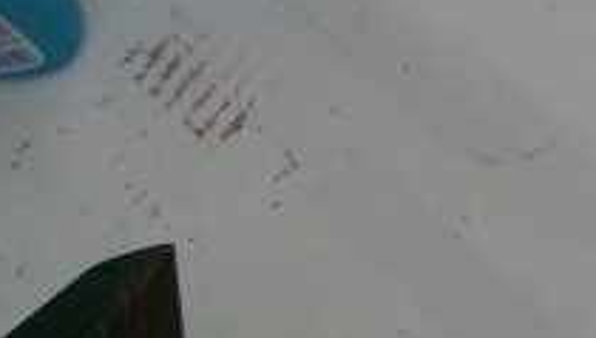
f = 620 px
Please report the distance between the lens and the point at (234, 186). Round it.

about 31 cm

distance camera the point at (356, 103)
Round it.

about 31 cm

Report the depth value at the point at (80, 123). Round it.

about 34 cm

Does the point at (498, 46) fall at a range of less than 20 cm from the camera? Yes or no?

no

Please estimate how far the point at (80, 123) lies from the point at (356, 103). Round it.

about 14 cm

